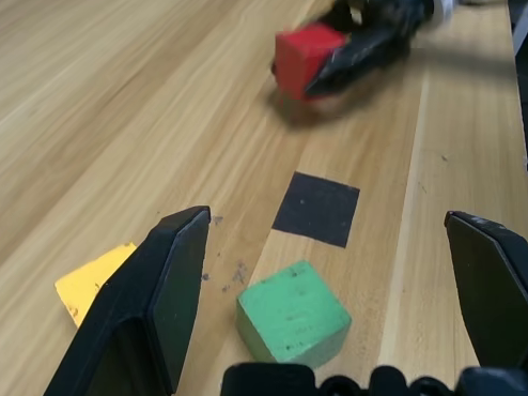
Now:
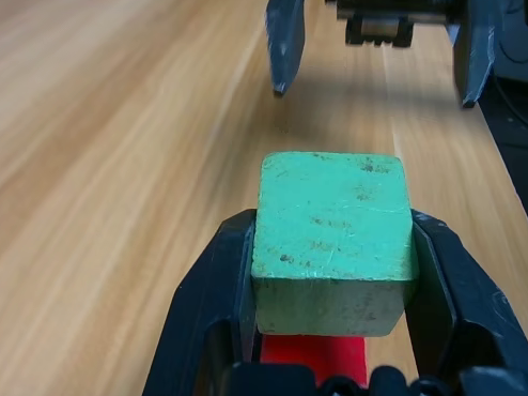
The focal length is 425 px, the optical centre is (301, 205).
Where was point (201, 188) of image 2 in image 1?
[264, 92]
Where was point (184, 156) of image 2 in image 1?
[254, 69]
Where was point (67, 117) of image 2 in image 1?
[172, 36]
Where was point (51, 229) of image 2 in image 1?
[161, 107]
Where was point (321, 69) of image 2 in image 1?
hidden
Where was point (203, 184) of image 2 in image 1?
[266, 89]
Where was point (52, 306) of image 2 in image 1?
[162, 150]
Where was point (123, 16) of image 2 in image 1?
out of view
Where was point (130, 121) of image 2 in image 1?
[217, 42]
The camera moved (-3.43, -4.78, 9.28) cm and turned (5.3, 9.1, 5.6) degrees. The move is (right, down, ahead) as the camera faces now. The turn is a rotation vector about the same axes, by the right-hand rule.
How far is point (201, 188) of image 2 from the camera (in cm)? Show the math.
In image 1: (264, 92)
Lens distortion: small
Without the rotation = (264, 92) rotated by (-5.3, -9.1, -5.6) degrees = (187, 138)
Disparity in y = 138 - 188 = -50 px
Pixels from centre = 138 - 205 = -67 px
Depth = (focal length * move down - pixels from centre * move ahead) / disparity = (425 * (-4.78) - (-67) * 9.28) / (-50) = (-2031.5 - (-621.76)) / (-50) = -1409.74 / (-50) = 28.2 cm
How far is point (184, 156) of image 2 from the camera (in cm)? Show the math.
In image 1: (254, 69)
Lens distortion: small
Without the rotation = (254, 69) rotated by (-5.3, -9.1, -5.6) degrees = (175, 116)
Disparity in y = 116 - 156 = -40 px
Pixels from centre = 116 - 205 = -89 px
Depth = (focal length * move down - pixels from centre * move ahead) / disparity = (425 * (-4.78) - (-89) * 9.28) / (-40) = (-2031.5 - (-825.92)) / (-40) = -1205.58 / (-40) = 30.1 cm
